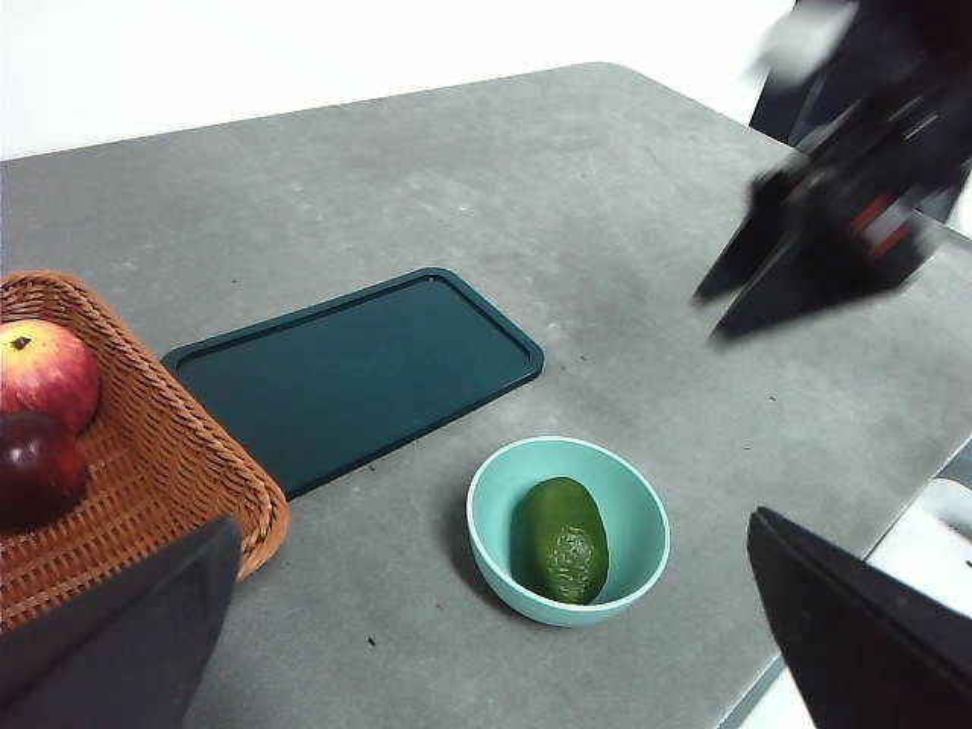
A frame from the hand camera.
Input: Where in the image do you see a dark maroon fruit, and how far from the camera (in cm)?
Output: (34, 468), 36.8 centimetres
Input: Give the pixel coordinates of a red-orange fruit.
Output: (43, 372)
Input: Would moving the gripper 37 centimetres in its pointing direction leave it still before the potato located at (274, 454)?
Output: I can't see the potato here.
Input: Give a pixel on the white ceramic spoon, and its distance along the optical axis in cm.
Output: I can't tell, because I don't see any white ceramic spoon.
